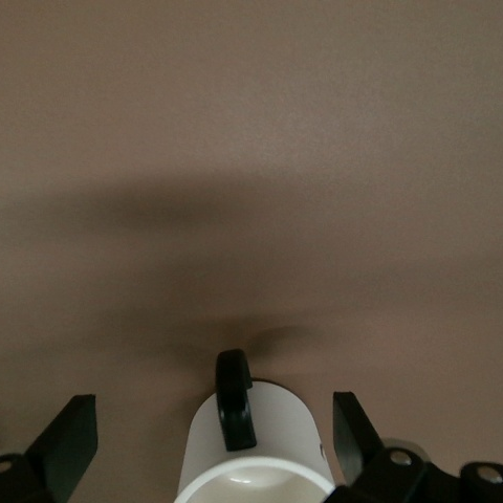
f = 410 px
Along the approach direction, how far must the gripper still advance to reach the mug @ (254, 450)?
(A) 38mm (B) 182mm (C) 17mm (D) 83mm
-> A
Which way is the mug @ (254, 450) from the fingertips, left or right, and how far? [mm]
-> 18mm right.
Vertically, in the tool's frame, how far is it from the tool tip's line to the mug @ (254, 450)?
(A) 46mm up (B) 46mm down
-> B
